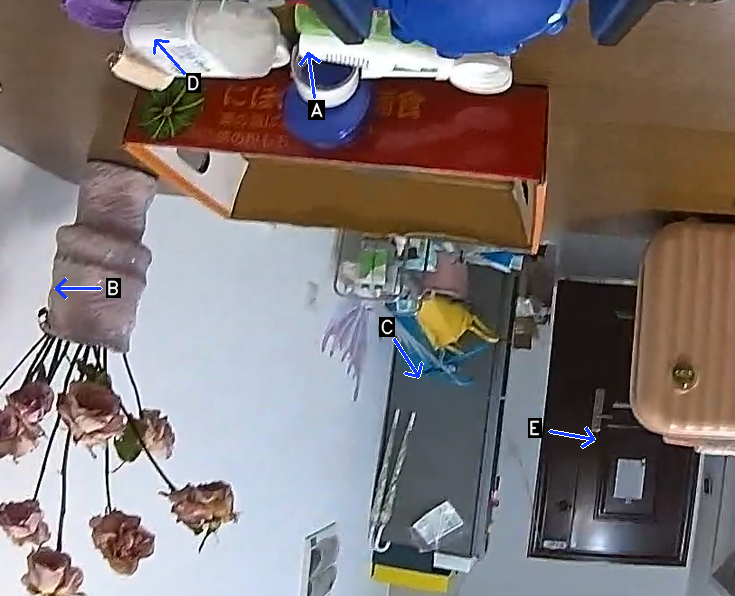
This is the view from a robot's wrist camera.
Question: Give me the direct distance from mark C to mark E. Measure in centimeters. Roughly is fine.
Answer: Approximately 207 cm

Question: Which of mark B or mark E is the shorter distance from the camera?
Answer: Mark B

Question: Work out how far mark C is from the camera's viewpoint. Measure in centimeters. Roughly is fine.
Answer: Approximately 334 cm

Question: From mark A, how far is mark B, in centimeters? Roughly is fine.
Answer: Approximately 59 cm

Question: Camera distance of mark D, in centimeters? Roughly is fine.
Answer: Approximately 38 cm

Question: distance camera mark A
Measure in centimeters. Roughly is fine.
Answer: Approximately 39 cm

